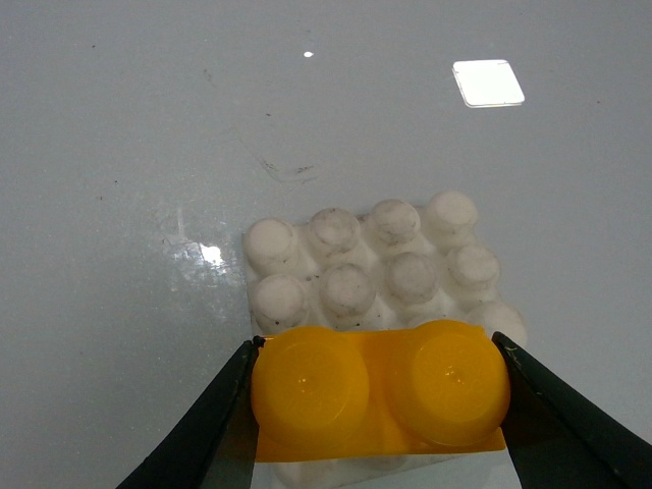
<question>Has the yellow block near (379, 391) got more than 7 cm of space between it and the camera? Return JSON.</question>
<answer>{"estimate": true}</answer>
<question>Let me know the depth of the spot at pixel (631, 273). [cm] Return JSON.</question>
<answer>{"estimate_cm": 23.8}</answer>
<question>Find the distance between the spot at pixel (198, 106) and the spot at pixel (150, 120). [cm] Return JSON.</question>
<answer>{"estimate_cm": 3.3}</answer>
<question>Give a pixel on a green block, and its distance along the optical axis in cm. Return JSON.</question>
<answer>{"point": null, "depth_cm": null}</answer>
